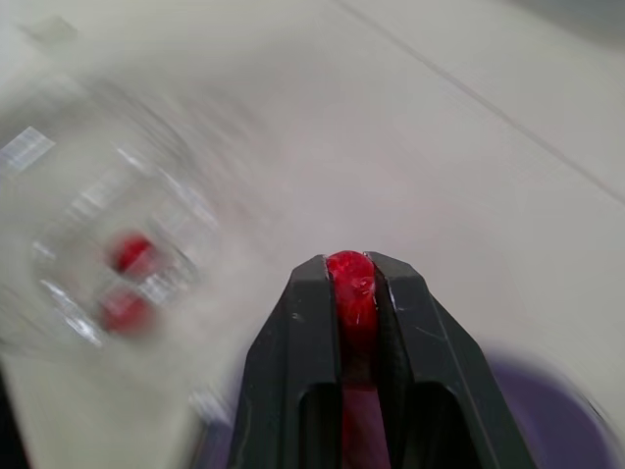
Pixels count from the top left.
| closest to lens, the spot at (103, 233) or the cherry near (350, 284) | the cherry near (350, 284) |
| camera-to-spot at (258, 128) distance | 31.4 centimeters |
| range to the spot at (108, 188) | 31.5 centimeters |
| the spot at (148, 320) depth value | 25.8 centimeters |
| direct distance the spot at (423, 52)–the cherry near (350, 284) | 31.1 centimeters |
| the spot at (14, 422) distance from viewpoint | 24.7 centimeters |
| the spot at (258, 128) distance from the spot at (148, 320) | 16.9 centimeters |
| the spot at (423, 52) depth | 32.5 centimeters |
